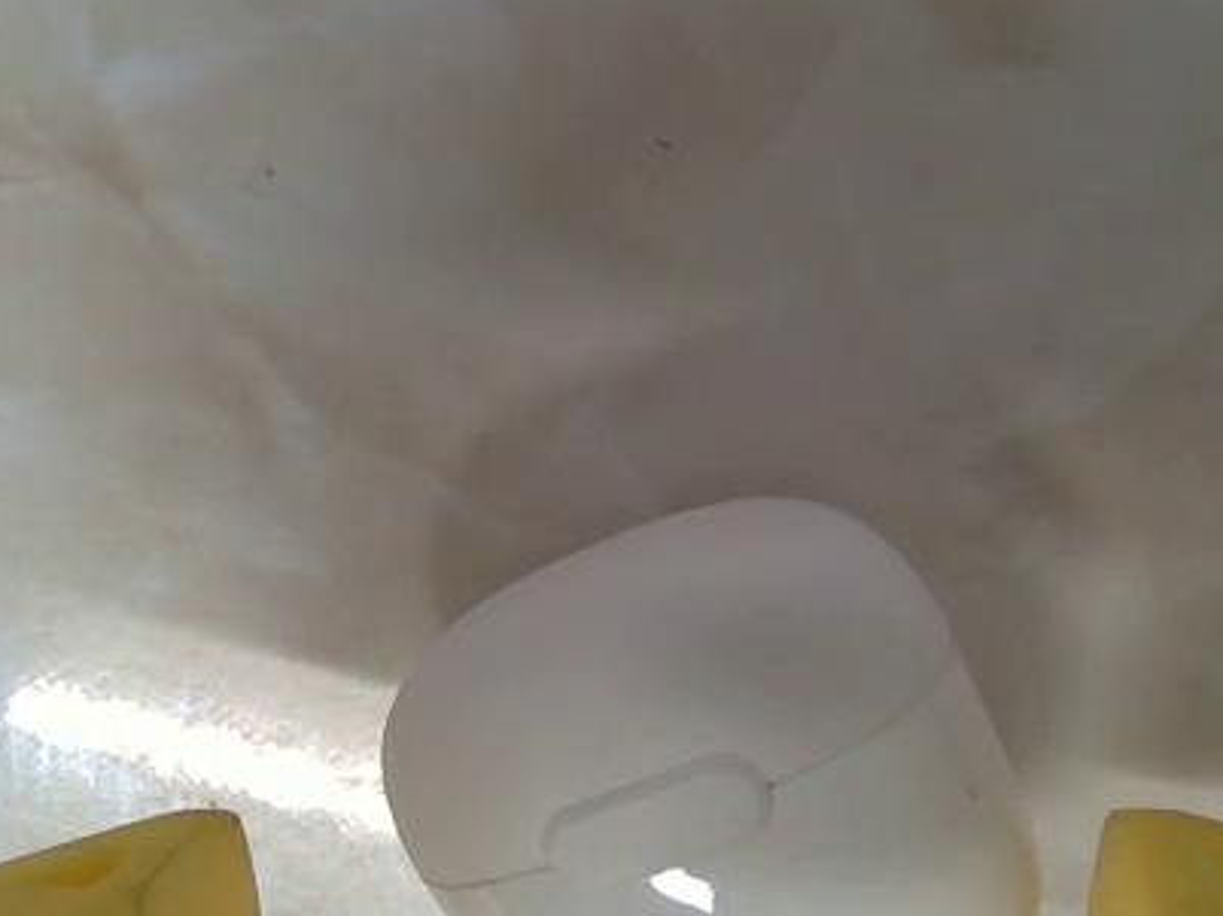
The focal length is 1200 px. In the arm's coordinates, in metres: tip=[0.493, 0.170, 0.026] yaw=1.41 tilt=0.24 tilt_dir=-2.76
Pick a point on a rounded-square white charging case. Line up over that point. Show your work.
Rounded-square white charging case: at (713, 847)
Spot straight below the gripper: (675, 869)
Gap right in the image ≈ 0.004 m
Gap up in the image ≈ 0.007 m
Image right, in the arm's axes = (cos(yaw), sin(yaw)) = (cos(1.41), sin(1.41)) = (0.160, 0.987)
Image up, in the arm's axes = (-sin(yaw), cos(yaw)) = (-0.987, 0.160)
Move = gap right × image right + gap up × image up = 0.004 × (0.160, 0.987) + 0.007 × (-0.987, 0.160) = (-0.006, 0.005) m
Goal = tip + move = (0.493, 0.170) + (-0.006, 0.005) = (0.487, 0.175) m
Length of the move = √((-0.006)² + 0.005²) = 0.008 m
Lined up to begin with (within 0.02 m)? 0.008 < 0.02, so yes
